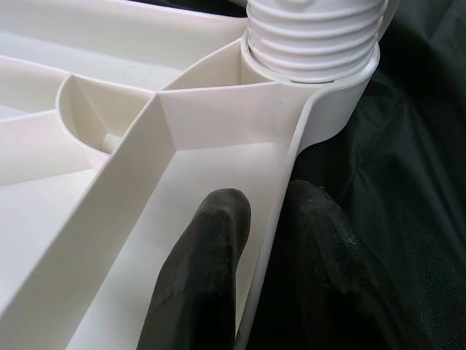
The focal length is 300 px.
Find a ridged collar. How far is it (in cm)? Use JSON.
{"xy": [314, 36], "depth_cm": 10.4}
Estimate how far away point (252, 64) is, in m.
0.132
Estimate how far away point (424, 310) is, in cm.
9.2
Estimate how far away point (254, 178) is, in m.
0.136
